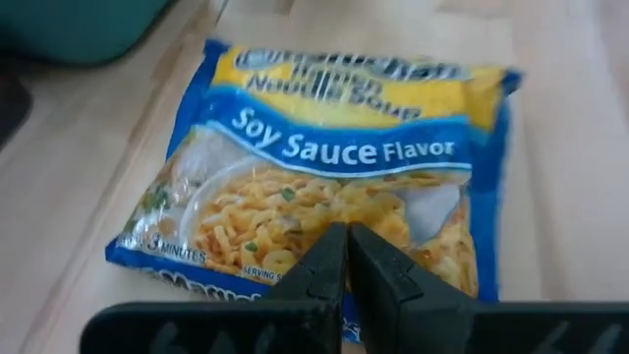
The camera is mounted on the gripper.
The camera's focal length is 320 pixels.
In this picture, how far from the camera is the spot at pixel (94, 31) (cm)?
about 16.9 cm
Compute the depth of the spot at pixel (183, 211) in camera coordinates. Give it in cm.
about 11.1 cm
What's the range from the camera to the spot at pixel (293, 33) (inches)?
about 7.2 in
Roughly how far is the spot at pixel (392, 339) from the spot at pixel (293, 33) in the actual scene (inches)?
about 6.7 in
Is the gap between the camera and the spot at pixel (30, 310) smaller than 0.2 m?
yes
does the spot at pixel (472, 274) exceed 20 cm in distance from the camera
no
